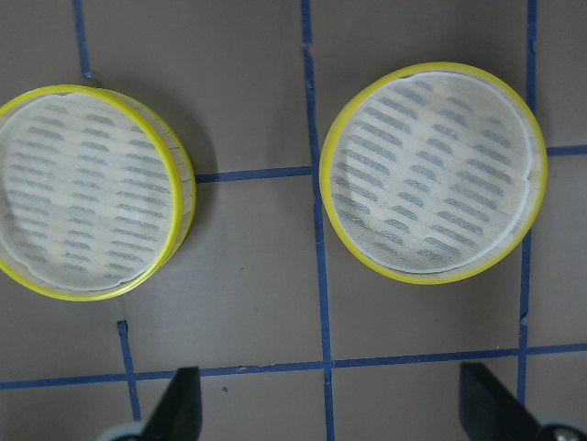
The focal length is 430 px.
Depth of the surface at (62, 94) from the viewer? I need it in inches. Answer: ~16.3 in
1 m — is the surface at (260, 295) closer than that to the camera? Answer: yes
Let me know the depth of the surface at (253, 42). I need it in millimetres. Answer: ~455 mm
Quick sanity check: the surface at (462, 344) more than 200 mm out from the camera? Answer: yes
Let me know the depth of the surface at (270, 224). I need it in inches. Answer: ~19.4 in
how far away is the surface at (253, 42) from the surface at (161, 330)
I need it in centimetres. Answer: ~34.9 cm
